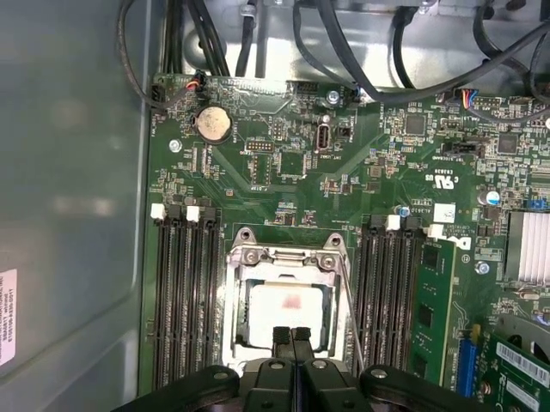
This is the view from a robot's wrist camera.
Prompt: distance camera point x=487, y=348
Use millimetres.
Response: about 191mm

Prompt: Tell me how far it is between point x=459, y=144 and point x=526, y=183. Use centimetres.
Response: about 5.2cm

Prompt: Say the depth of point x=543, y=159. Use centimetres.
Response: about 20.8cm

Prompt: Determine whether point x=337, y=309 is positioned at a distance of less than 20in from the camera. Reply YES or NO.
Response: YES

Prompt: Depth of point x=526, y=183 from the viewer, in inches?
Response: about 8.2in

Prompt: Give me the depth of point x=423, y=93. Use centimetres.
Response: about 19.8cm

